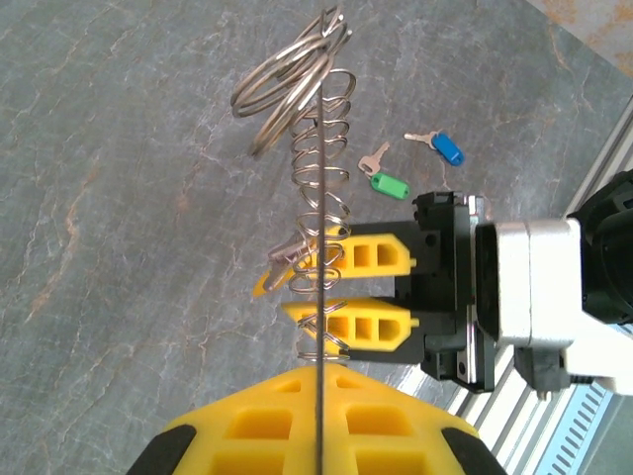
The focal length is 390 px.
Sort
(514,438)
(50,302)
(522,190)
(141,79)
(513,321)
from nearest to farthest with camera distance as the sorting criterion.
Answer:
1. (513,321)
2. (50,302)
3. (514,438)
4. (141,79)
5. (522,190)

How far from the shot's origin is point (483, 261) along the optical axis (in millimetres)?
151

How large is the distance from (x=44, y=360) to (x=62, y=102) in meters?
0.277

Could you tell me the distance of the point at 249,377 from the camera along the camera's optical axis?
0.390 m

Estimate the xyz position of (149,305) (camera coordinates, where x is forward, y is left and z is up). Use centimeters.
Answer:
(39.2, 16.4, -6.8)

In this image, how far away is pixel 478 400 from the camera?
16.49 inches

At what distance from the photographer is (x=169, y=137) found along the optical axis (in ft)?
1.440

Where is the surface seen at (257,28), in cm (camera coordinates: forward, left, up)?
(49.2, 6.9, 26.8)

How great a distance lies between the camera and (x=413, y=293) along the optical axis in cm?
22.0

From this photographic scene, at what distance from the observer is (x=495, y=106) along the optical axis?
518mm

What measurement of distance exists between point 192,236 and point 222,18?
0.285m

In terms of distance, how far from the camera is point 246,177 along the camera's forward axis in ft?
1.447

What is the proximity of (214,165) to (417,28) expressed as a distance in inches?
13.46

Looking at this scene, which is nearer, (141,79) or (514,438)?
(514,438)

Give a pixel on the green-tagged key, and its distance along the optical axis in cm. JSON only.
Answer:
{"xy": [388, 185], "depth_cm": 45.9}

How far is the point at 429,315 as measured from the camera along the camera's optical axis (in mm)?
183

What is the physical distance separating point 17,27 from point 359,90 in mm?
406

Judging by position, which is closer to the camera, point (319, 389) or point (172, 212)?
point (319, 389)
